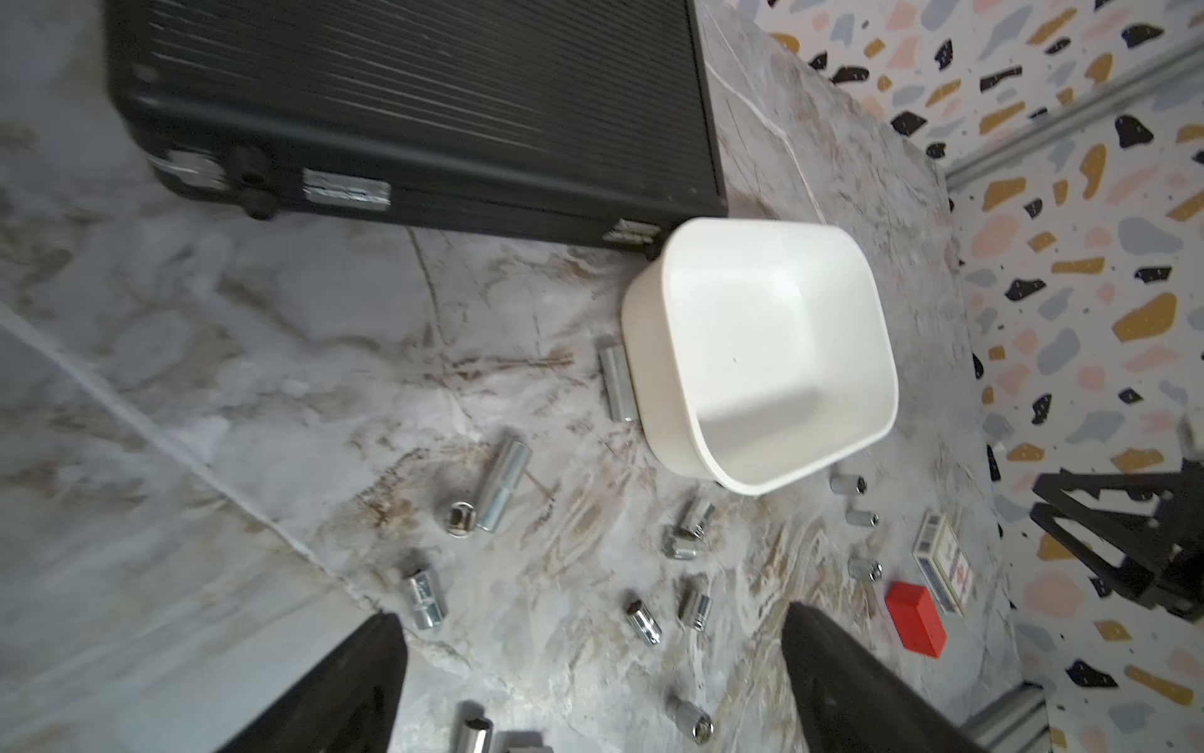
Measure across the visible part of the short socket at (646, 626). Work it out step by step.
Actual size ≈ 2.9 cm
Endpoints: (629, 604), (659, 642)
Size in pixels = sqrt((659 - 629)^2 + (642 - 604)^2) = 48 px
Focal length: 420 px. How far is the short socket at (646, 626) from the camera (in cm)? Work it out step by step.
Distance = focal length * actual size / size in pixels = 420 * 2.9 / 48 = 25.4 cm
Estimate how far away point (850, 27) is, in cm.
48.4
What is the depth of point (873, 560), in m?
0.392
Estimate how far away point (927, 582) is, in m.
0.466
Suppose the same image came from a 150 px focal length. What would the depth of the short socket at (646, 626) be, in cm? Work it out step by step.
Distance = focal length * actual size / size in pixels = 150 * 2.9 / 48 = 9.1 cm
